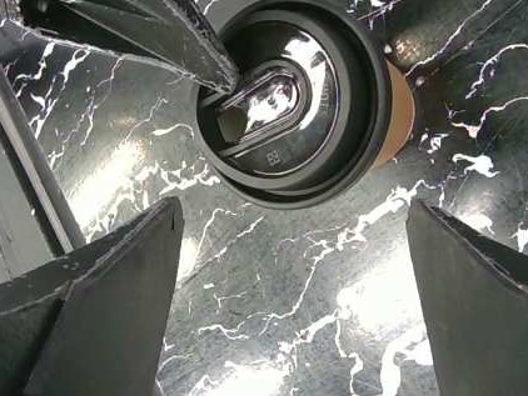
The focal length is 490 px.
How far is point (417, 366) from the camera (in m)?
0.274
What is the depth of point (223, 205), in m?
0.338
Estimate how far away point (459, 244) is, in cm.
10.4
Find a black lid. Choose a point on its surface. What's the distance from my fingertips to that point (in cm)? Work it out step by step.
Where the fingertips would meet: at (294, 209), depth ~ 14.9 cm
Black lid: at (299, 130), depth ~ 19.1 cm
Ahead = object depth - fingertip depth = 19.1 - 14.9 = 4.2 cm
Right of the fingertips ~ 0.2 cm
Down from the fingertips ~ -2.5 cm
Total distance = sqrt(ahead**2 + right**2 + down**2) = sqrt(4.2**2 + 0.2**2 + (-2.5)**2) = 4.9 cm
